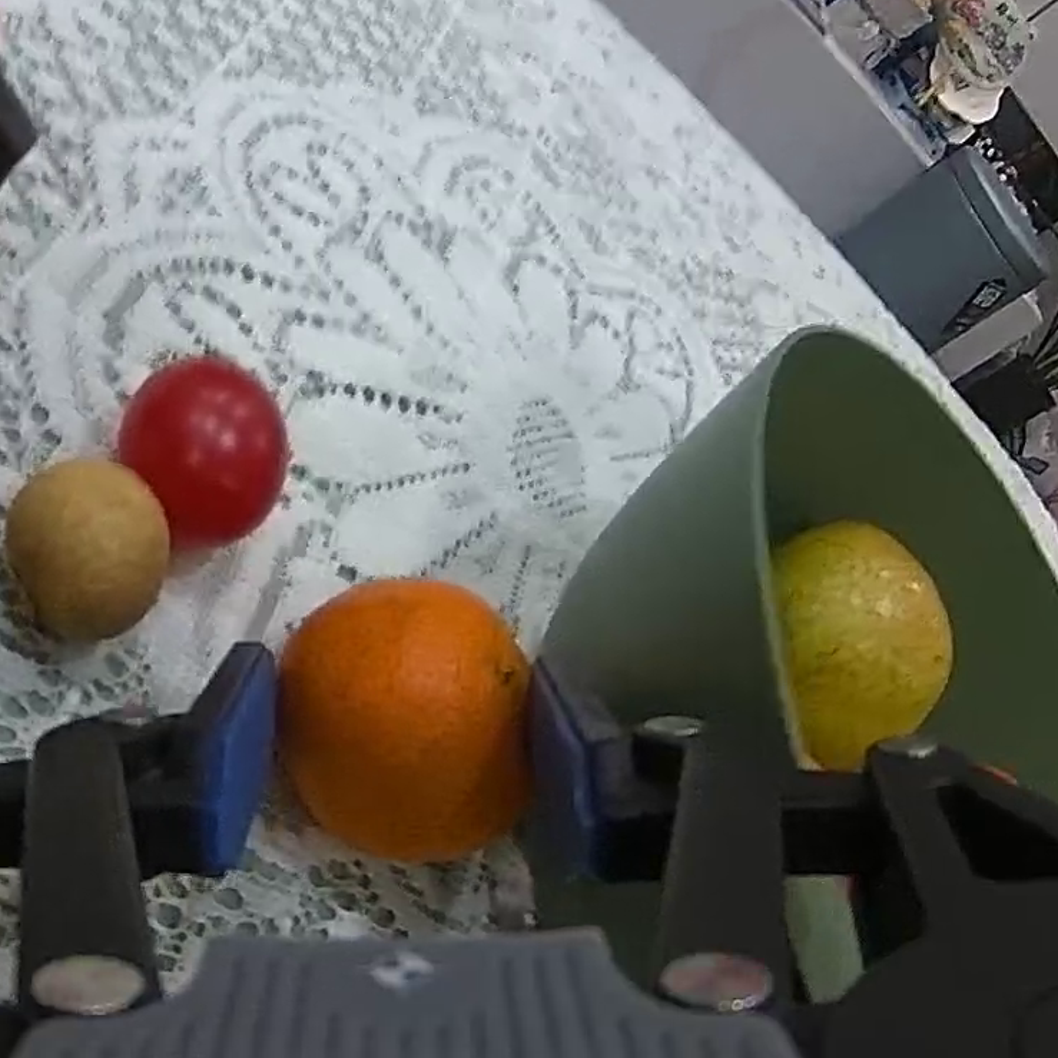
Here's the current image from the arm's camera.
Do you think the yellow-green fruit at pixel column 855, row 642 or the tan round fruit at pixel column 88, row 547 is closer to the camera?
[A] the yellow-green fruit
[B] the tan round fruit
[B] the tan round fruit
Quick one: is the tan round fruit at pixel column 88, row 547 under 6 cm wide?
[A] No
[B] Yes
[B] Yes
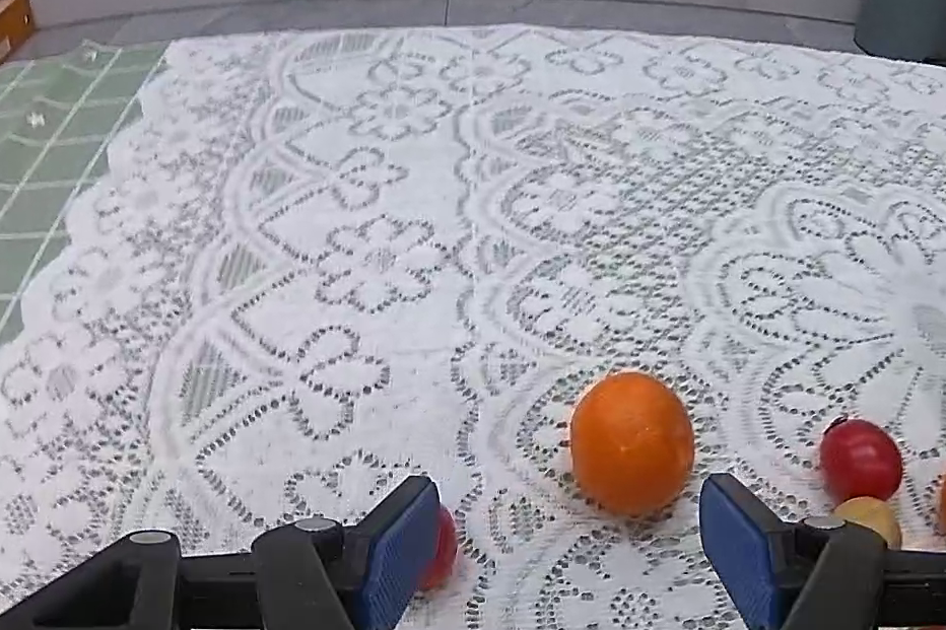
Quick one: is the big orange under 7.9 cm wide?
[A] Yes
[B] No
[A] Yes
